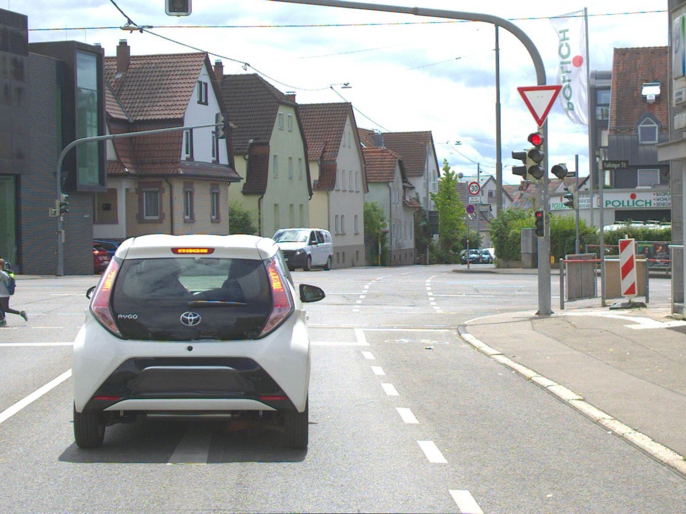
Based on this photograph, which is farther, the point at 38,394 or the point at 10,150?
the point at 10,150

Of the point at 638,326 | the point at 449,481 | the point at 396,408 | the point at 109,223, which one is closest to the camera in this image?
the point at 449,481

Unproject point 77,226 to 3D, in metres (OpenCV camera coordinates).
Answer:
(-11.01, -1.24, 60.97)

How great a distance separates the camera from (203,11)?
81.9 feet

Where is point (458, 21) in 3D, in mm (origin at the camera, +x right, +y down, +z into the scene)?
(2035, -4101, 25737)

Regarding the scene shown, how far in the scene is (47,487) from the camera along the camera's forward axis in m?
8.65

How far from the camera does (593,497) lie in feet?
28.3

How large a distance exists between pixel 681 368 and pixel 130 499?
29.0 ft

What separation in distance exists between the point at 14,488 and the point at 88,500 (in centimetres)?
52

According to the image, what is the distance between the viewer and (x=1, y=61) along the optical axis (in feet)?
176

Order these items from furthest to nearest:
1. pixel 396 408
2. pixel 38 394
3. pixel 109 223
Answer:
pixel 109 223
pixel 38 394
pixel 396 408

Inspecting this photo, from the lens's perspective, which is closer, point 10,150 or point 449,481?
point 449,481

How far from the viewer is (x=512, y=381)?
1550 centimetres

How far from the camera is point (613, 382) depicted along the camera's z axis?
48.5ft

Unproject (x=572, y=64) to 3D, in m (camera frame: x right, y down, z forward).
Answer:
(10.01, -8.39, 64.16)

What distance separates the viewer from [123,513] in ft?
25.8

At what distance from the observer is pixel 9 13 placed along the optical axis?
54.5 metres

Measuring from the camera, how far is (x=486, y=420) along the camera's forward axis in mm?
12141

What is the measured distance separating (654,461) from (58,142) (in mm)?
51586

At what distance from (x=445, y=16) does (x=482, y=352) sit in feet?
27.7

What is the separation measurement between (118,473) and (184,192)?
63052 millimetres

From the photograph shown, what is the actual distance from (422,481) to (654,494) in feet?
4.55

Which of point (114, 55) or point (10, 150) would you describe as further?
point (114, 55)
